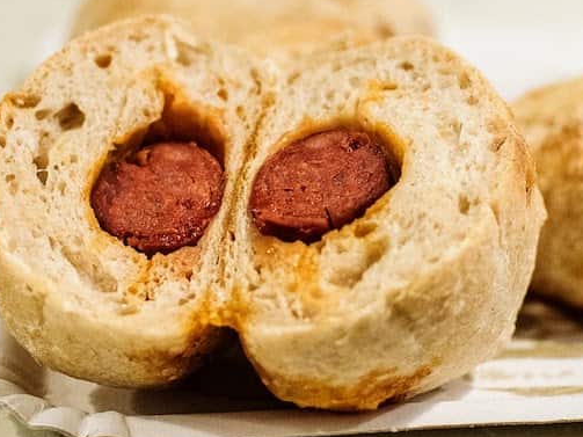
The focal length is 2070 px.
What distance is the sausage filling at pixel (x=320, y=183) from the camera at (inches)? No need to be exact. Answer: 16 inches
